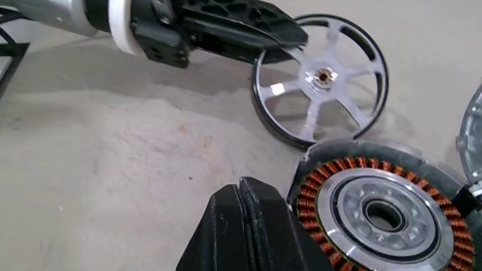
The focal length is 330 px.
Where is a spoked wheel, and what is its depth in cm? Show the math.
Position in the image: (323, 76)
Endpoints: (274, 132), (369, 36)
Span in the image = sqrt((369 - 274)**2 + (132 - 36)**2) = 135 px
Real span ~ 8.4 cm
Depth = focal length * real span / span in the image = 330 * 8.4 / 135 = 20.5 cm
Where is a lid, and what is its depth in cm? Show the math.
Position in the image: (470, 137)
Endpoints: (469, 102), (469, 182)
Span in the image = 182 - 102 = 80 px
Real span ~ 3.8 cm
Depth = focal length * real span / span in the image = 330 * 3.8 / 80 = 15.7 cm
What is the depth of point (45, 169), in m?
0.201
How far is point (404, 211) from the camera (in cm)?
14.7
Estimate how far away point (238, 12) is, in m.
0.180
